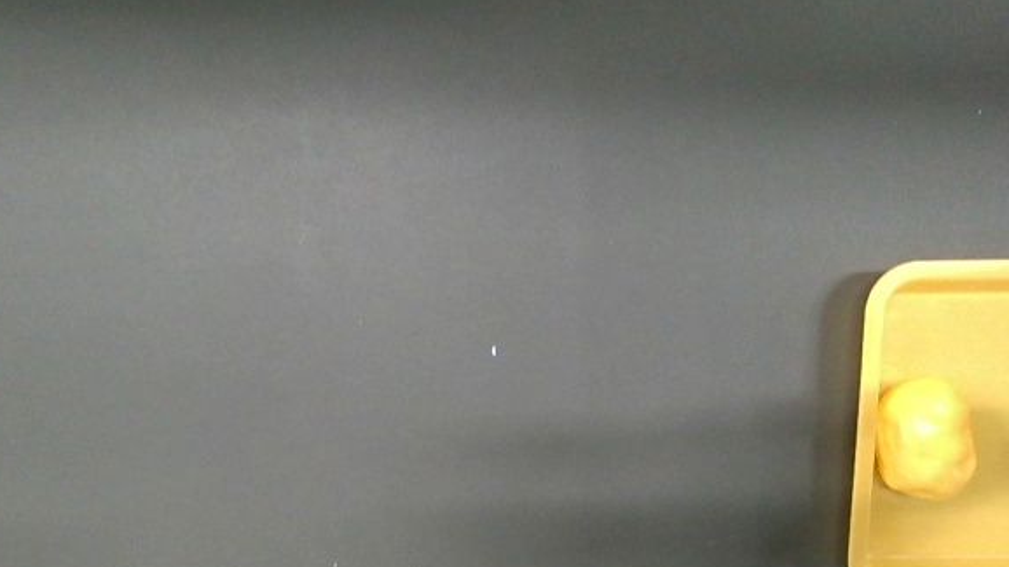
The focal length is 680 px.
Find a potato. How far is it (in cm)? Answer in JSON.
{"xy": [926, 440], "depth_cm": 48.1}
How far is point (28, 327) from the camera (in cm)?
53.6
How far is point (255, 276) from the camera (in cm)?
52.9
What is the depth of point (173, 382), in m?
0.541
